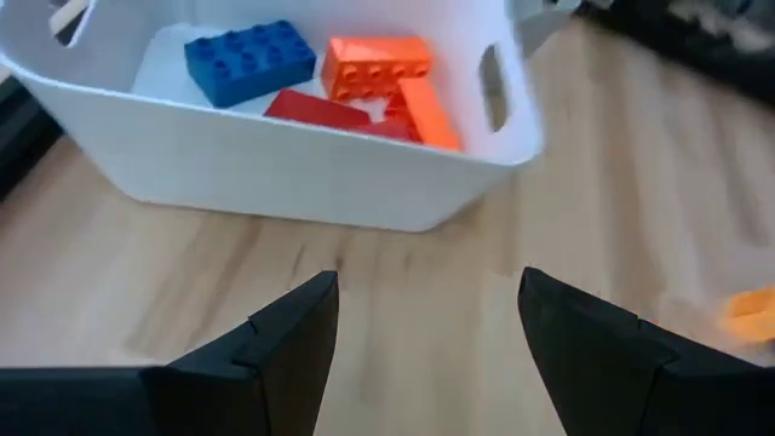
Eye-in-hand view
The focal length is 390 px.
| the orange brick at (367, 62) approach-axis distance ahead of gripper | 152 mm. |
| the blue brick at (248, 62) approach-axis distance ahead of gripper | 133 mm. |
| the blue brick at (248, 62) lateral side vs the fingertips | Left. |
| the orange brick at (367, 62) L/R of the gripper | Left. |
